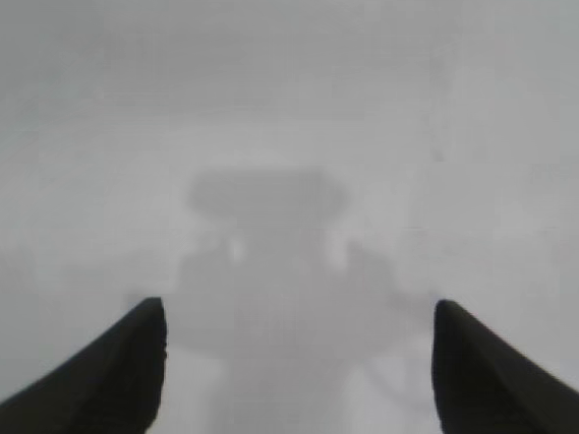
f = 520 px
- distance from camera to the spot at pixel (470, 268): 304mm
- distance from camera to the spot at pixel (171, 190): 297mm
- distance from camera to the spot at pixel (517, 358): 94mm
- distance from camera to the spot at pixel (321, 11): 301mm
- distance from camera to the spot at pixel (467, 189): 304mm
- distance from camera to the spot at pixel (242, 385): 299mm
